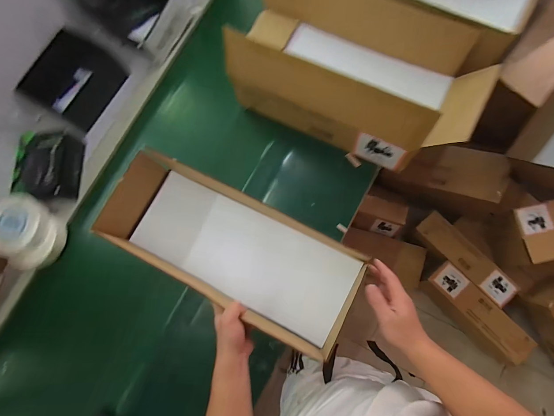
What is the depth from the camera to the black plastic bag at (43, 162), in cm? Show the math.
Opposite edges: (15, 165), (83, 165)
Physical size parallel to the image plane ≈ 19.6 cm
Apparent size = 83 - 15 = 68 px
Focal length ≈ 270 px
Distance from the camera = focal length * physical size / apparent size = 270 * 19.6 / 68 = 77.8 cm
